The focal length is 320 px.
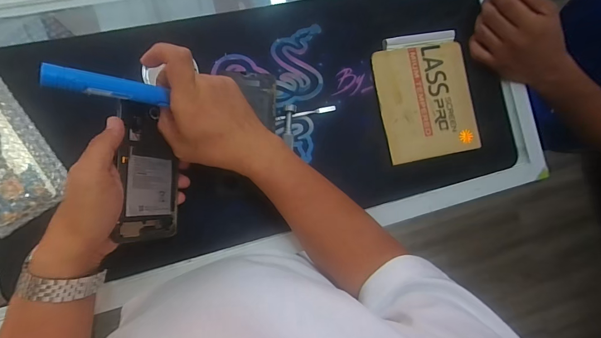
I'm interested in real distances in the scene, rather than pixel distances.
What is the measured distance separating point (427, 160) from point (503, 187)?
0.14 m

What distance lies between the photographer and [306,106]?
0.43 meters

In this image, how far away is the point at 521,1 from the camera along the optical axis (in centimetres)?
43.0

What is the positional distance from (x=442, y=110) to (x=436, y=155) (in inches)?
2.66

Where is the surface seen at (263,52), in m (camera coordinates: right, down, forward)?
(-0.049, -0.156, 0.426)

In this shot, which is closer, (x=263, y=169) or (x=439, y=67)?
(x=263, y=169)

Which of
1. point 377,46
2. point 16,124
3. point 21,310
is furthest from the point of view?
point 377,46

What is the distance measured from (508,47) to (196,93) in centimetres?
43.9

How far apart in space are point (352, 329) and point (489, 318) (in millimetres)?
149

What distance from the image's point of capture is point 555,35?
1.452 feet

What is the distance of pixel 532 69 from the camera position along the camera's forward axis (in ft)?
1.54

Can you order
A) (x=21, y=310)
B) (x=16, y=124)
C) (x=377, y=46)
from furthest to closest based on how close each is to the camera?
(x=377, y=46), (x=16, y=124), (x=21, y=310)

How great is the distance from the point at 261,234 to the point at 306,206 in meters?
0.10

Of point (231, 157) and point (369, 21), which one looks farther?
point (369, 21)

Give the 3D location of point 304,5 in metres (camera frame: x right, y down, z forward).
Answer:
(0.005, -0.223, 0.433)

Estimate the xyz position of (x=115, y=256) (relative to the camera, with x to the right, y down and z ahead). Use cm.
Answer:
(-22.2, 10.4, 37.9)

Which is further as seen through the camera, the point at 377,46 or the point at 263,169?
the point at 377,46

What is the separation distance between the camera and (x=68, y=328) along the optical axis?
10.96 inches

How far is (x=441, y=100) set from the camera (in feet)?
1.52

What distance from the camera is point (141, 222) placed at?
1.062 ft

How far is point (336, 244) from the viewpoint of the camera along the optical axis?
1.170 ft

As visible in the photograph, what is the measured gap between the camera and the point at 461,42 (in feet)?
1.55

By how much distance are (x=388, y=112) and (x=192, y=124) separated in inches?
10.68
